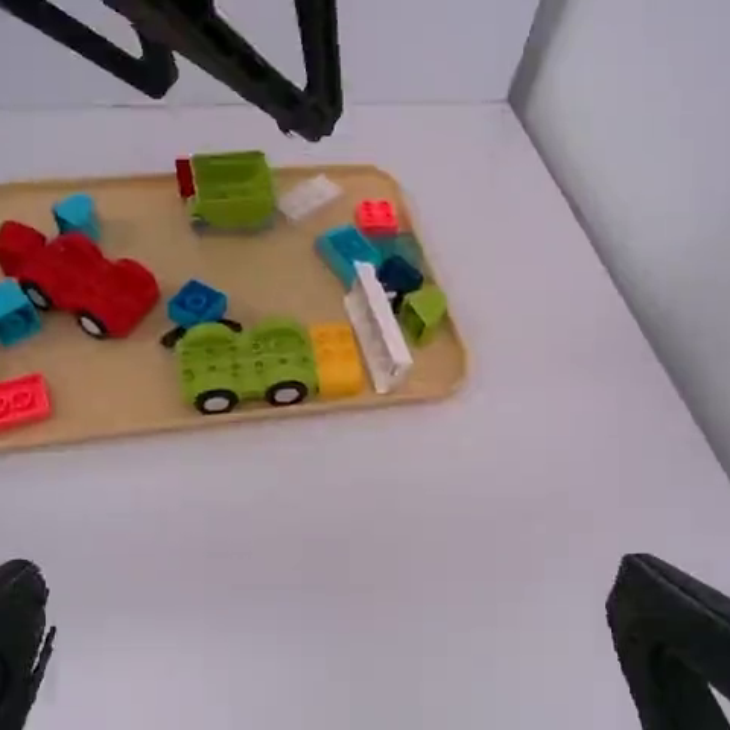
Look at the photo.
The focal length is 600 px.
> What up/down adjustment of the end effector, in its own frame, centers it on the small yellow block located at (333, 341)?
down: 3.9 inches
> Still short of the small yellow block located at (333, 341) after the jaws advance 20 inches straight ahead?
no
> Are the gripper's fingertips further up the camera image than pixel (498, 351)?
no
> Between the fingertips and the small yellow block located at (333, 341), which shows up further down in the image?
the fingertips
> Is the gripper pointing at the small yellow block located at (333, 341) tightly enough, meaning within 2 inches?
no
